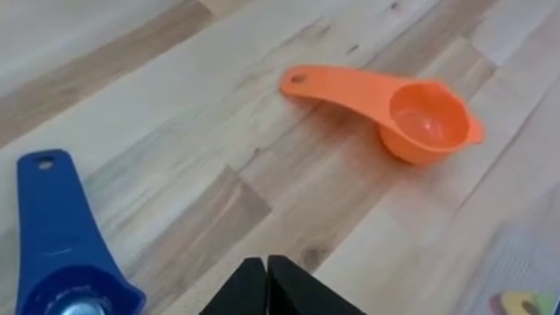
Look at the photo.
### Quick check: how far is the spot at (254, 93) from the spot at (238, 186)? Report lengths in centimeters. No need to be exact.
8 centimeters.

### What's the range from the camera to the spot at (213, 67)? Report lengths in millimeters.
323 millimeters.

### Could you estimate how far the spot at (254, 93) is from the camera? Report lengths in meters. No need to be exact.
0.32 meters.

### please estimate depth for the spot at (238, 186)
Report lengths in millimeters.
281 millimeters.

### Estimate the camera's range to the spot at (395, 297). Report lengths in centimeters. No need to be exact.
28 centimeters.

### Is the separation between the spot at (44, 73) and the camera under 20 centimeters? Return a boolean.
False

